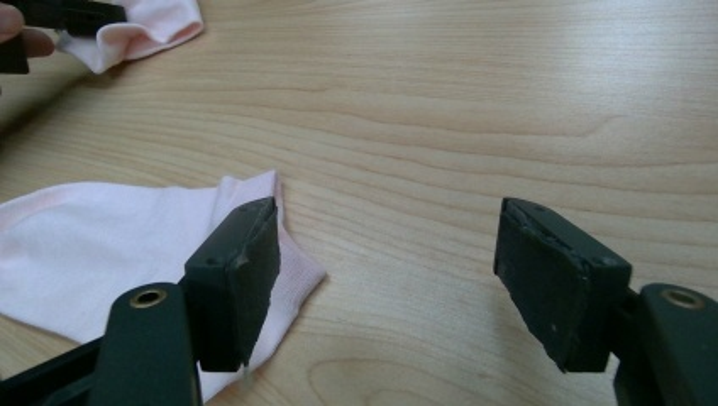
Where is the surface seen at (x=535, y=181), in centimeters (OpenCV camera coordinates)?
(6.7, -0.8, 13.7)

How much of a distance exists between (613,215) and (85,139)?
0.291 meters

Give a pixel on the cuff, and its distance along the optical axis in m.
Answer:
(292, 261), 0.143 m

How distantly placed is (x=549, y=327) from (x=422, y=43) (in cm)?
16.7

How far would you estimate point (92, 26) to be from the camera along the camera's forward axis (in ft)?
0.838

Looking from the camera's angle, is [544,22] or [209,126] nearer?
[544,22]

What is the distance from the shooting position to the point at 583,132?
5.62 inches

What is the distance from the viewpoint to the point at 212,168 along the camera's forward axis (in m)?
0.189

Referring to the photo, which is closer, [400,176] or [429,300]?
[429,300]

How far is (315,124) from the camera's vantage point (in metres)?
0.186

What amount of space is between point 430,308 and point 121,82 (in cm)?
27.6

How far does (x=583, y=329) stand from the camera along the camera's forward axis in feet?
0.224

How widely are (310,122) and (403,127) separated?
5.0cm

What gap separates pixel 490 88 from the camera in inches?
6.61

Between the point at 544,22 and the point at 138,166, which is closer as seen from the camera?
the point at 544,22

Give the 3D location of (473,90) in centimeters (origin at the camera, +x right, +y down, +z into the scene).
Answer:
(5.4, -5.3, 17.1)

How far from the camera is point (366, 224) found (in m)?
0.147

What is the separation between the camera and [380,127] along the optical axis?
173mm
